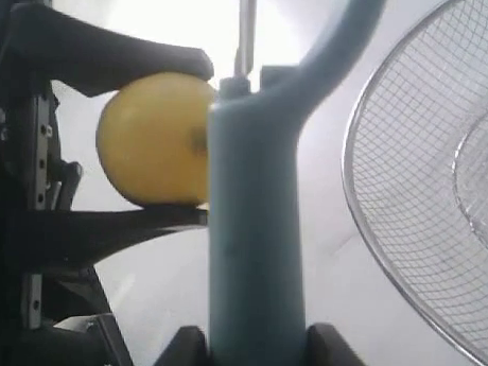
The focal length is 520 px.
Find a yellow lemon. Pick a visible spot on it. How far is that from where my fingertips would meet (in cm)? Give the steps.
Where the fingertips would meet: at (245, 365), depth: about 12.0 cm
Yellow lemon: at (153, 153), depth: about 19.2 cm
Forward = object depth - fingertip depth = 19.2 - 12.0 = 7.2 cm
Right of the fingertips: about -3.4 cm
Down from the fingertips: about -5.9 cm
Total distance = sqrt(forward^2 + right^2 + down^2) = sqrt(7.2^2 + (-3.4)^2 + (-5.9)^2) = 9.9 cm
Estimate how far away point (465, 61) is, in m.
0.351
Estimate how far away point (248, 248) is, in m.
0.103
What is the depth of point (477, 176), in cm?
34.1
